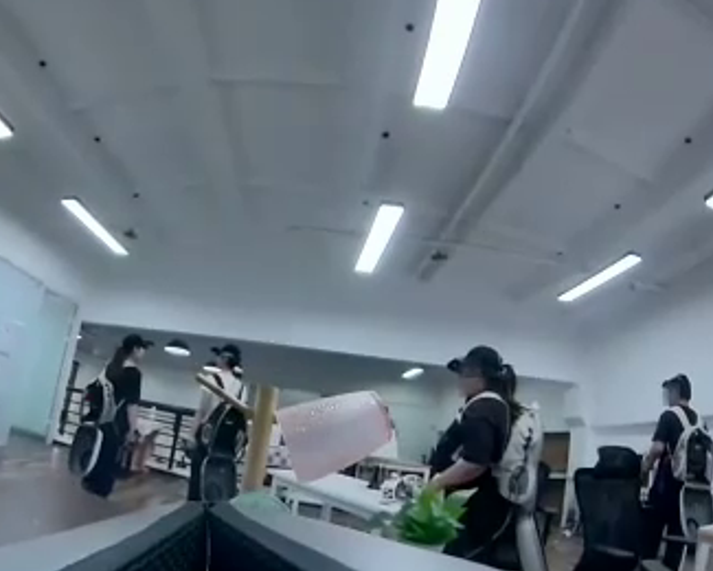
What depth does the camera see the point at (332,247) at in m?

Around 4.80 m

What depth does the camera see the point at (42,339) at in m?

Around 3.05 m

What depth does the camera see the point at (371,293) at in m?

Around 5.03 m

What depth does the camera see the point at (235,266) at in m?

Around 4.77 m

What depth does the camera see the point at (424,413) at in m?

Around 6.00 m

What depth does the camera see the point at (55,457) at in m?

Around 2.50 m

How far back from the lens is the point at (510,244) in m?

Around 4.31 m

